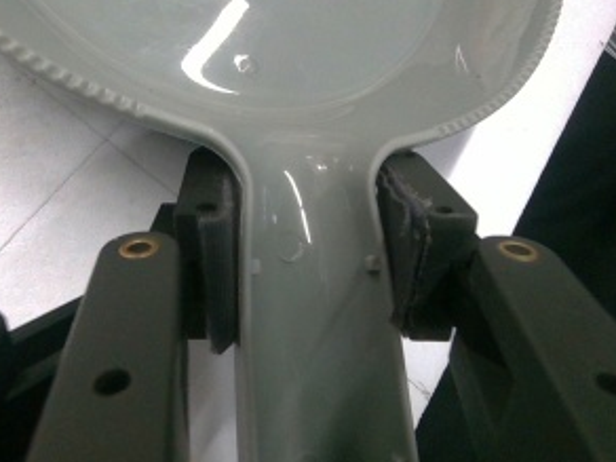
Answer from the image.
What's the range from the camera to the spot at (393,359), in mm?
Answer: about 87 mm
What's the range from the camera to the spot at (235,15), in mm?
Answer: about 112 mm
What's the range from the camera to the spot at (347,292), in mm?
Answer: about 90 mm
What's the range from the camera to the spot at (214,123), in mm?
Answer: about 99 mm
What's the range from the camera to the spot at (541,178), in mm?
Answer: about 285 mm
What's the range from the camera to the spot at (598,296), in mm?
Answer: about 248 mm
